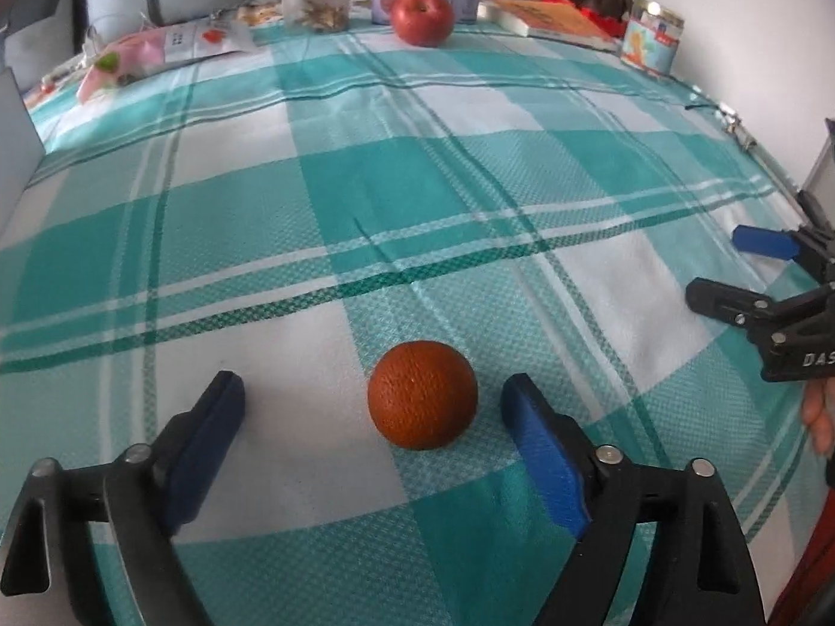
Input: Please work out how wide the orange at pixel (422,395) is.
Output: approximately 3.1 cm
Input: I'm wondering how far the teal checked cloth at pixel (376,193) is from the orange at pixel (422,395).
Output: approximately 10.9 cm
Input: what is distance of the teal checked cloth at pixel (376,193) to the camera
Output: approximately 17.4 cm
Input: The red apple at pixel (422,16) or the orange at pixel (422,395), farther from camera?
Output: the red apple
